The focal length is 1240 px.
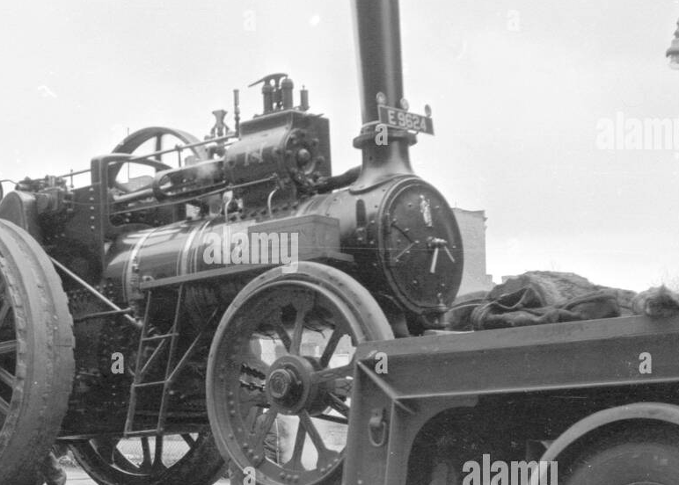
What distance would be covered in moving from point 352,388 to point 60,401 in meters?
2.50

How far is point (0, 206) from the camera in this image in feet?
29.0

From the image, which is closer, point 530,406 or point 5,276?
point 530,406

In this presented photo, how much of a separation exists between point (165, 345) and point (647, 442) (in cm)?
382

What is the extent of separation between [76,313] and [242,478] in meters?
2.38

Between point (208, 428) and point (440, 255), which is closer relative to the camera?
point (440, 255)

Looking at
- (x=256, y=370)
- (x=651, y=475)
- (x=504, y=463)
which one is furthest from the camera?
(x=256, y=370)

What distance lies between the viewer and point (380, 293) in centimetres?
692

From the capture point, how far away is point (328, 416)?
659 centimetres

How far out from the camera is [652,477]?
15.2 feet

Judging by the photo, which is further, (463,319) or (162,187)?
(162,187)

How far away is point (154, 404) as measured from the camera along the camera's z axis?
8.15 m

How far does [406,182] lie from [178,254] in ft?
5.19

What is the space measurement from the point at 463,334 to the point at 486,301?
37cm

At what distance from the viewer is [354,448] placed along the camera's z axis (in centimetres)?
571

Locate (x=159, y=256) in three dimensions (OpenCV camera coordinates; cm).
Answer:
(-114, 8, 781)

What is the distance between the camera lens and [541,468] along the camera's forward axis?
4929 millimetres

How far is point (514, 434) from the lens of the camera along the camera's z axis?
18.2 ft

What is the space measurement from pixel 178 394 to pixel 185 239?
1015mm

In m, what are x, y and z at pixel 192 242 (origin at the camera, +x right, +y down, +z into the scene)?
(-0.90, 0.00, 7.58)

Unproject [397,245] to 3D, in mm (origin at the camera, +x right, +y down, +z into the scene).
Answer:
(314, 17, 6837)

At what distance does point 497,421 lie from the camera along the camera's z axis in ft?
18.2

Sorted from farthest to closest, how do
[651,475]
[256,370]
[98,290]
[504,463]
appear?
[98,290]
[256,370]
[504,463]
[651,475]
